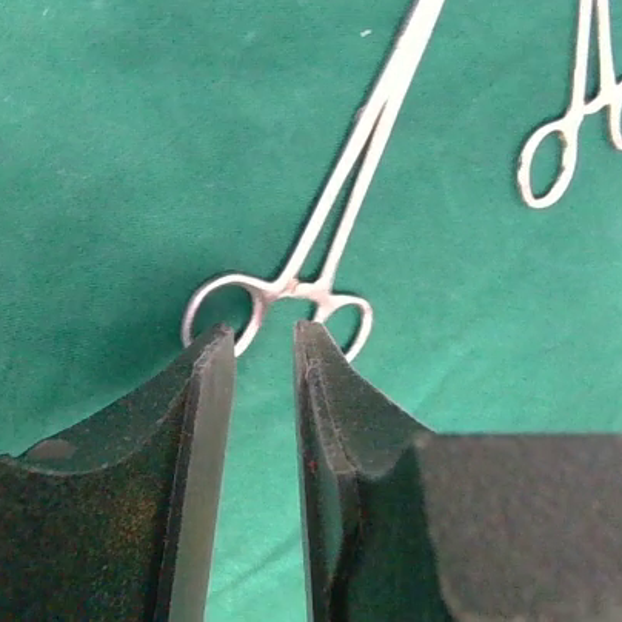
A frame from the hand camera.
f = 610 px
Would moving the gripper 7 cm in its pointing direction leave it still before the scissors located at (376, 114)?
No
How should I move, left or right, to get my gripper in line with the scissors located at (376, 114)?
right
